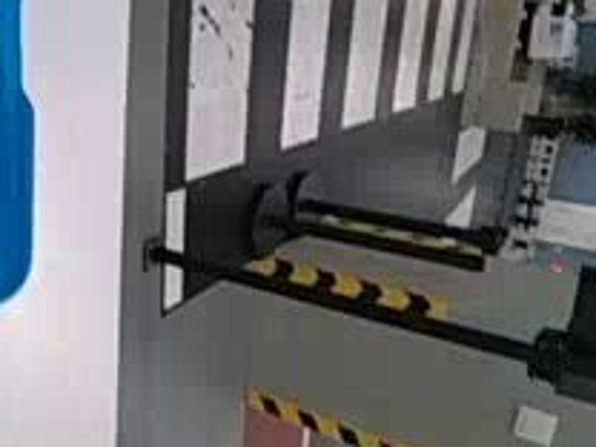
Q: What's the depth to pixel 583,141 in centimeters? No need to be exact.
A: 1168 centimetres
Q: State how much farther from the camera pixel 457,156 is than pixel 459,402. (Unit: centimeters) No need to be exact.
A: 432 centimetres
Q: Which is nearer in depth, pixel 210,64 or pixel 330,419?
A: pixel 210,64
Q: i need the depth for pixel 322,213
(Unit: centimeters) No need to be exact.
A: 296 centimetres
